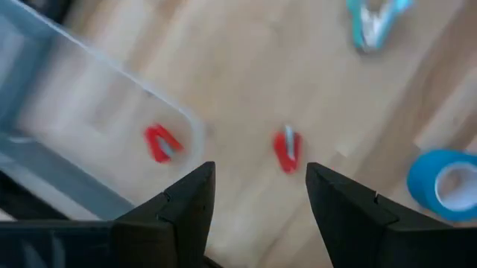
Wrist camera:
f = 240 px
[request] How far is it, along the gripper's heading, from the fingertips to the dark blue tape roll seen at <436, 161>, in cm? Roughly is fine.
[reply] 10 cm.
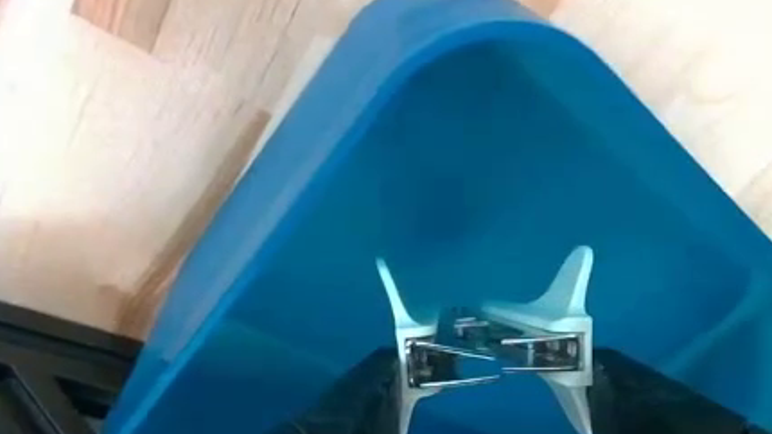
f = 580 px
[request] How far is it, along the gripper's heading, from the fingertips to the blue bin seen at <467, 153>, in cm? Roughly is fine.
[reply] 6 cm.
